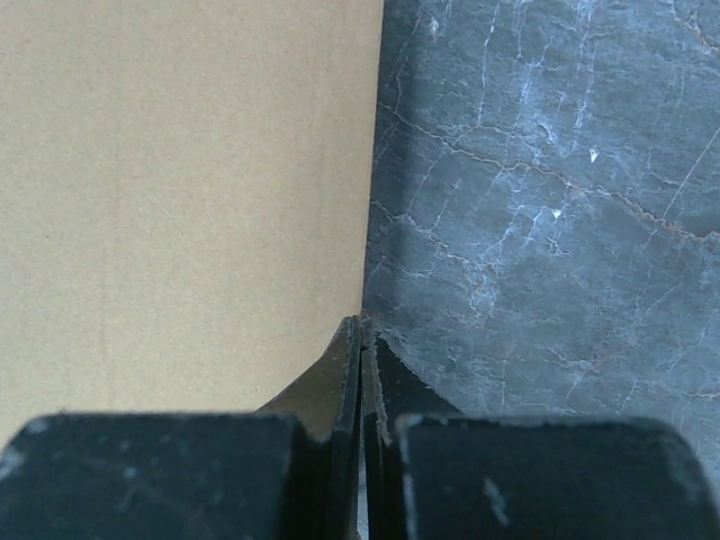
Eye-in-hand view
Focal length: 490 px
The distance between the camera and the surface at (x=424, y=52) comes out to 17cm.
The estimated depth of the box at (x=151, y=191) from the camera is 18cm.
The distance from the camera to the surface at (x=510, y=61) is 17cm.
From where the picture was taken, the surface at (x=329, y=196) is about 18cm away.
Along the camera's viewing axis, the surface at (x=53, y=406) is 19cm out.
